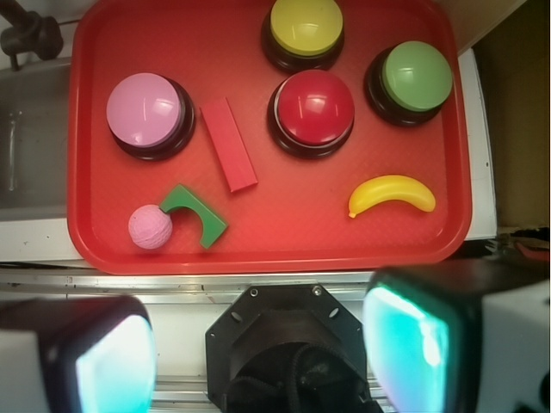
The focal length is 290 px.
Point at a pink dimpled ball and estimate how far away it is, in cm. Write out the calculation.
Location: (151, 225)
Endpoints: (128, 227), (172, 227)
Size in the image = 172 - 128 = 44 px
Physical size: about 3.8 cm
Depth = focal length * physical size / size in the image = 290 * 3.8 / 44 = 25.0 cm
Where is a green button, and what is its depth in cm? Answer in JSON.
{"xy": [415, 77], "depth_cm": 26.4}
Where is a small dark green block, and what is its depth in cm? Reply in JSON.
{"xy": [200, 211], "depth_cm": 25.8}
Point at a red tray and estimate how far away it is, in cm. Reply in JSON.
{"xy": [284, 245], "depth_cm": 28.5}
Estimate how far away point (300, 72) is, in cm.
25.9
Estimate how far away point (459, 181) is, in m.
0.28
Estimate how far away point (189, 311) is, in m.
0.28
